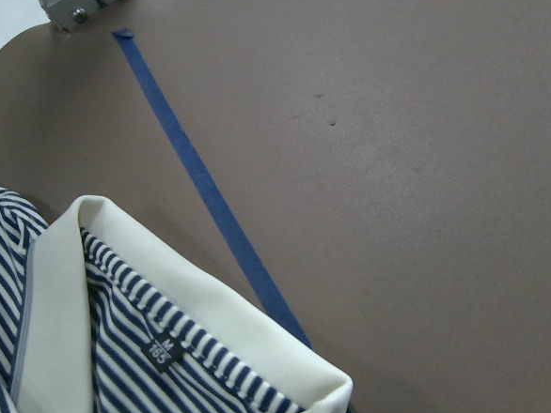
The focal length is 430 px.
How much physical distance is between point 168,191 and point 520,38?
201mm

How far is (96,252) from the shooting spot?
214mm

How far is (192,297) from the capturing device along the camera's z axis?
18.9 centimetres

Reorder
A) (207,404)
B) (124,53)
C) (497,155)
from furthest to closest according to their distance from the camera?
(124,53) > (497,155) > (207,404)

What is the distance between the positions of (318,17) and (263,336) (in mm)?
194

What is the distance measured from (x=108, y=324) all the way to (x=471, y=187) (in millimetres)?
175

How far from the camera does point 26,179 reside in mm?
271

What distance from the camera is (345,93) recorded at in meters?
0.236

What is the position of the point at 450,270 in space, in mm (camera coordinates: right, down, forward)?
(74, 27, 181)

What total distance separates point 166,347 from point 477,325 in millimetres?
127

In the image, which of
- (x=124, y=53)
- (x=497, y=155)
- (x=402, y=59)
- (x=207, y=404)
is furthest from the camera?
(x=124, y=53)

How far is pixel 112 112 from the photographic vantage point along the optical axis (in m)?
0.277

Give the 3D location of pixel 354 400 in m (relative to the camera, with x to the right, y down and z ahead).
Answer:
(0.031, 0.076, 0.169)

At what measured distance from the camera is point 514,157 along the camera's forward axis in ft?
0.640

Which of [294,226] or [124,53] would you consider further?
[124,53]

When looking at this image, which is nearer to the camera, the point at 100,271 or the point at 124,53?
the point at 100,271

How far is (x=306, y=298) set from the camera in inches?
7.56

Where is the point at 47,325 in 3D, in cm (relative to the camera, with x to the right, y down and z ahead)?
(-10.6, 5.5, 20.3)

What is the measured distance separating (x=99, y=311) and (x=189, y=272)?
0.050 m

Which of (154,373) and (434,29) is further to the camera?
(434,29)

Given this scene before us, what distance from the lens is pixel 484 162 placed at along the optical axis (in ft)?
0.649

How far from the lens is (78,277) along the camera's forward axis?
21.0 cm

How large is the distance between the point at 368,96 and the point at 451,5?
2.93 inches
